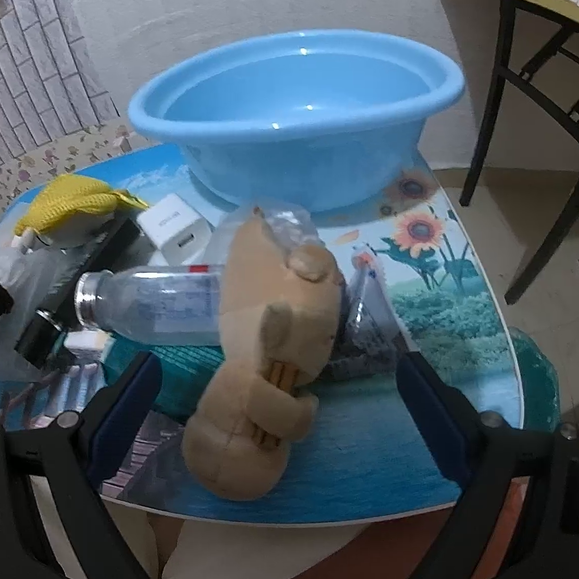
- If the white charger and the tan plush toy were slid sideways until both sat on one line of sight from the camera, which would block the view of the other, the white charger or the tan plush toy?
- the tan plush toy
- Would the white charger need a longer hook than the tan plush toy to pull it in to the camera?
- yes
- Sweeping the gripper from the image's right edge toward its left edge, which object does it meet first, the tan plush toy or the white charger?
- the tan plush toy
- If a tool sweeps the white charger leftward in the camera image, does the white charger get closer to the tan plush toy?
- no
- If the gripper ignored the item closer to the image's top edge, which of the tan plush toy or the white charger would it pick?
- the tan plush toy
